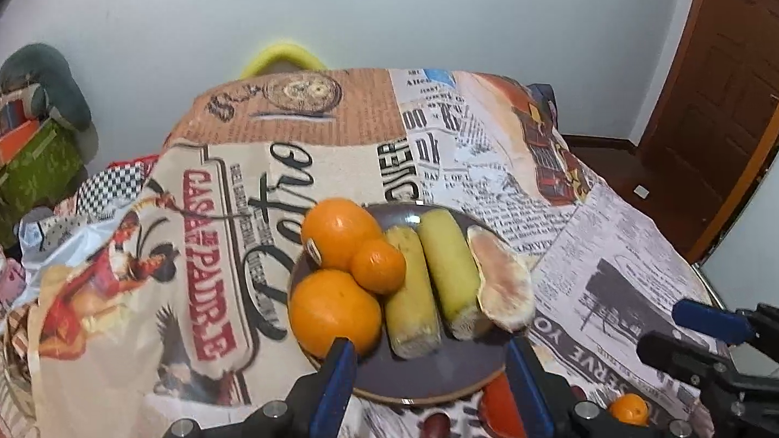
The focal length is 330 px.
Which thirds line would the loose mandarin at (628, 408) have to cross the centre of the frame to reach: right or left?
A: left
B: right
A

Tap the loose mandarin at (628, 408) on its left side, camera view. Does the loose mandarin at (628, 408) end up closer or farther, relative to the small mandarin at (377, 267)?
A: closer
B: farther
B

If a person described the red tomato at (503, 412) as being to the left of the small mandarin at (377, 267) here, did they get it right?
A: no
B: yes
A

